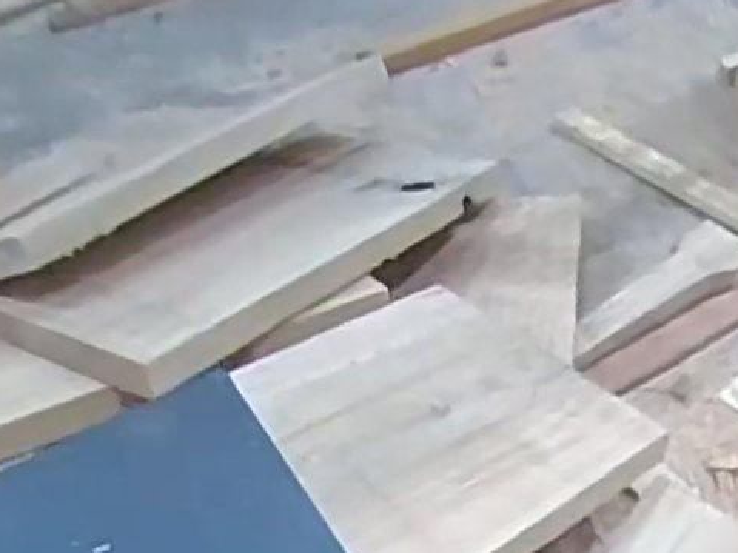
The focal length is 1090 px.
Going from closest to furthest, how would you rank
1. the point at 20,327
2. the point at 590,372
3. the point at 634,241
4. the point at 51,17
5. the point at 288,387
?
1. the point at 288,387
2. the point at 20,327
3. the point at 590,372
4. the point at 634,241
5. the point at 51,17

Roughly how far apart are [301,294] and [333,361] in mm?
118

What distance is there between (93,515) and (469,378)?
0.739 meters

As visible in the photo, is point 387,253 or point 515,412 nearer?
point 515,412

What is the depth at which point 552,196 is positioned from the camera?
1.447 metres

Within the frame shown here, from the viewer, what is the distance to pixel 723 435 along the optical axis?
122.6 cm

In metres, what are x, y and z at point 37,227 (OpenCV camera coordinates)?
(-0.354, -0.053, 1.170)

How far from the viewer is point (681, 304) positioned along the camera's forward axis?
1357mm

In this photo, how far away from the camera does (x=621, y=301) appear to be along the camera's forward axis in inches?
53.26

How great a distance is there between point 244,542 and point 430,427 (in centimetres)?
67.0

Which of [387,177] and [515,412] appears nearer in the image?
[515,412]

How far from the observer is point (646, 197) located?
149.0 cm

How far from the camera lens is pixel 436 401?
3.504 ft

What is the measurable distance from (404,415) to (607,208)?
549 mm

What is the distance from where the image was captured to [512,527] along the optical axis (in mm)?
938

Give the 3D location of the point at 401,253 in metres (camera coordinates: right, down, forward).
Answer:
(0.038, -0.027, 1.286)

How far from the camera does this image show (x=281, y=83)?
1.836 m

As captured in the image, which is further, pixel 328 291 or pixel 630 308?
pixel 630 308

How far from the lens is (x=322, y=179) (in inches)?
55.63

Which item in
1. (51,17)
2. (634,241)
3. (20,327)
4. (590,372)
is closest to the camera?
(20,327)

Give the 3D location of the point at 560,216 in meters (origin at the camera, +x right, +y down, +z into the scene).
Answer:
(0.252, -0.079, 1.426)

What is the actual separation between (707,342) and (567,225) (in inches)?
9.32

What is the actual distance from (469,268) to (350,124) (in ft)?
1.214
